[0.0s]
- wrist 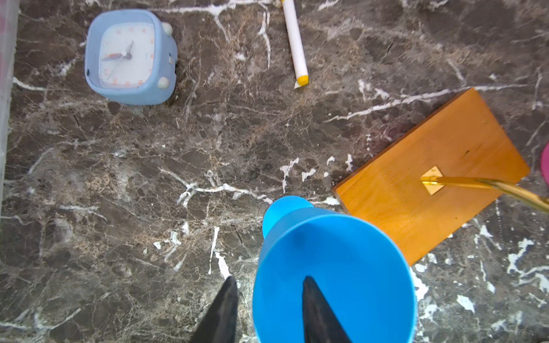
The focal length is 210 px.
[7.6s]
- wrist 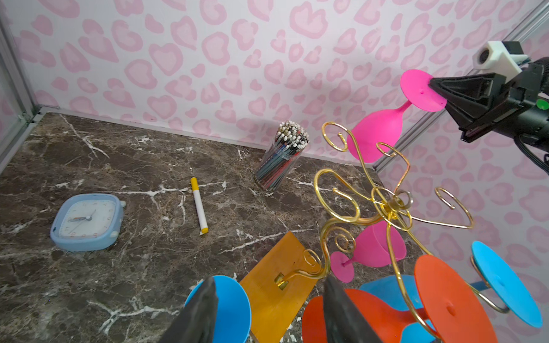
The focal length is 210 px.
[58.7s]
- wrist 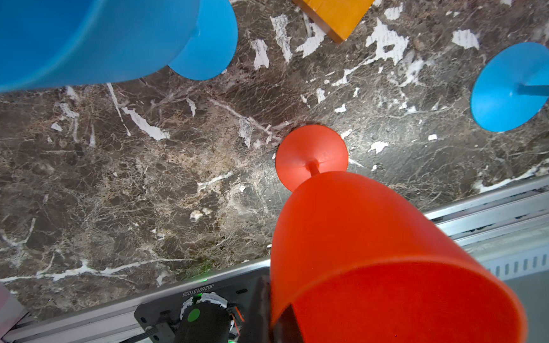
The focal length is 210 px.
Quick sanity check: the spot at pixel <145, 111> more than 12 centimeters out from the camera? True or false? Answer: true
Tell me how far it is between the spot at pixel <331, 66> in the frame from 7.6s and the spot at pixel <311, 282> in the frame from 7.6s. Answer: 53.7 centimeters
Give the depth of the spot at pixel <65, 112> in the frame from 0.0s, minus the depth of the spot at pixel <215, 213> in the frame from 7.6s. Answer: -25.3 centimeters
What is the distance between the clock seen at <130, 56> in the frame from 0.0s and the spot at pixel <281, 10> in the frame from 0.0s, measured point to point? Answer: 19.4 centimeters
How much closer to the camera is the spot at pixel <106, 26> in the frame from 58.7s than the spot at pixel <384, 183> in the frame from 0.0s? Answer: 21.4 centimeters
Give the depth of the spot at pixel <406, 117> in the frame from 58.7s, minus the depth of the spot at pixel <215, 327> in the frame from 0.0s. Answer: 14.9 centimeters
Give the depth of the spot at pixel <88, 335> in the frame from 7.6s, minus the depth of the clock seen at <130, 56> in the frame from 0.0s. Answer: 8.3 centimeters
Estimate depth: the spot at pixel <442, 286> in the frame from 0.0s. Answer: 28.2 centimeters
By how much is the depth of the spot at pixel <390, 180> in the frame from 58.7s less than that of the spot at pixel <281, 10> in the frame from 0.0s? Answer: 4.2 centimeters
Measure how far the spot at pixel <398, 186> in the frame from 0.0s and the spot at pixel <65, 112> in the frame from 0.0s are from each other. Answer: 42.6 centimeters
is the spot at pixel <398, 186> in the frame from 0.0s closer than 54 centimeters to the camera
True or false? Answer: true
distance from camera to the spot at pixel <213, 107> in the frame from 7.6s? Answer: 61.7 centimeters
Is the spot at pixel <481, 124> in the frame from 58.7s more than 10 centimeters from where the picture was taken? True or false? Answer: true
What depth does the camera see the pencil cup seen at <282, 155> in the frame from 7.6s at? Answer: 53.0 centimeters
